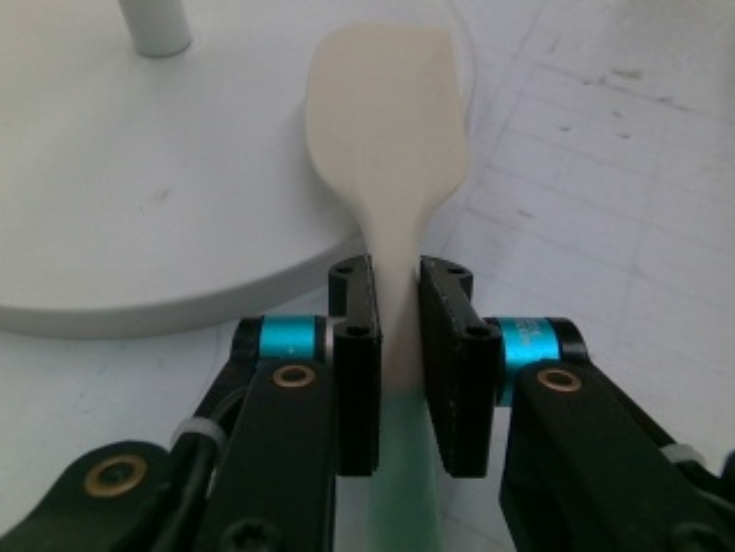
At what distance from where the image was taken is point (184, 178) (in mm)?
126

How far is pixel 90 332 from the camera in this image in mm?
110

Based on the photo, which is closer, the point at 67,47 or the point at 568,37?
the point at 67,47

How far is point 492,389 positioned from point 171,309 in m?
0.07

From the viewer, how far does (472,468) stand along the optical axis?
0.252 feet

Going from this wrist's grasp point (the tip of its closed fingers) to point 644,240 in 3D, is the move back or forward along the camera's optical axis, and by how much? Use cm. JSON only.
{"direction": "forward", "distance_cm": 2.6}

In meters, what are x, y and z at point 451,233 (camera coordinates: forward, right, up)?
(0.136, 0.023, 0.012)

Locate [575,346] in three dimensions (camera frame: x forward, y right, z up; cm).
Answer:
(7.7, 3.2, -1.1)

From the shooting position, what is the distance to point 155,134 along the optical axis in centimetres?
13.5

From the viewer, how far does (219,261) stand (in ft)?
0.37

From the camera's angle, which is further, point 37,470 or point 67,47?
point 67,47

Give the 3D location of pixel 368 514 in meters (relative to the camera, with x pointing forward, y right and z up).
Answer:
(0.082, 0.000, -0.039)

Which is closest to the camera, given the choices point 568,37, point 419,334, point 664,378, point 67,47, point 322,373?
point 322,373

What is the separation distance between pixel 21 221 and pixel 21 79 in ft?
0.20

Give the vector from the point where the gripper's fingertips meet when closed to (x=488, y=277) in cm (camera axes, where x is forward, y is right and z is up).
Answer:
(1.6, 2.5, 0.6)

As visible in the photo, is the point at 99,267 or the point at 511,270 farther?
the point at 511,270

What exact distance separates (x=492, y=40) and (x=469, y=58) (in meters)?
0.03

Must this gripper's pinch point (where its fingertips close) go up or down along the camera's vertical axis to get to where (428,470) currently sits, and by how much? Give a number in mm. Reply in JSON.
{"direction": "down", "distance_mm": 27}

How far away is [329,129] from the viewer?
4.27 inches

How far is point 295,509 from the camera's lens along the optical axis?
47 mm

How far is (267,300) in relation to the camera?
114 millimetres

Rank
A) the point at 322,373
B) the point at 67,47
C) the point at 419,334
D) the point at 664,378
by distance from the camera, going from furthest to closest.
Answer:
the point at 67,47
the point at 664,378
the point at 419,334
the point at 322,373

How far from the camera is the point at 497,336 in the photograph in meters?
0.07

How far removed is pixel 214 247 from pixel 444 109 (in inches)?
2.45

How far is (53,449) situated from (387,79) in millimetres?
110

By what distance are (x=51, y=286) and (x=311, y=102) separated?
7.1cm

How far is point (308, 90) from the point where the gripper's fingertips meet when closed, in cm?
5.4
